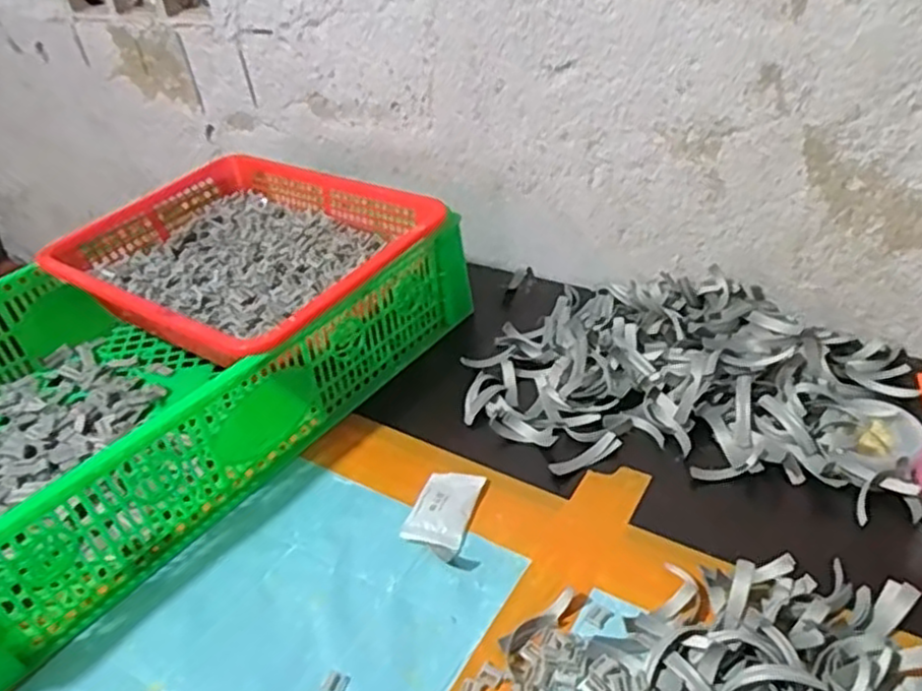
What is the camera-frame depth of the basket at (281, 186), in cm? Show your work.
Opposite edges: (36, 261), (448, 212)
True size across the view ~ 36.4 cm
Size in the image = sqrt((448 - 36)**2 + (261 - 212)**2) = 415 px
Focal length ~ 740 px
Distance from the camera = focal length * true size / size in the image = 740 * 36.4 / 415 = 64.9 cm
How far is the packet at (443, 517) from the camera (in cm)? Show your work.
Opposite edges: (480, 475), (438, 558)
True size across the view ~ 6.2 cm
Size in the image = sqrt((480 - 438)**2 + (558 - 475)**2) = 93 px
Distance from the camera = focal length * true size / size in the image = 740 * 6.2 / 93 = 49.3 cm
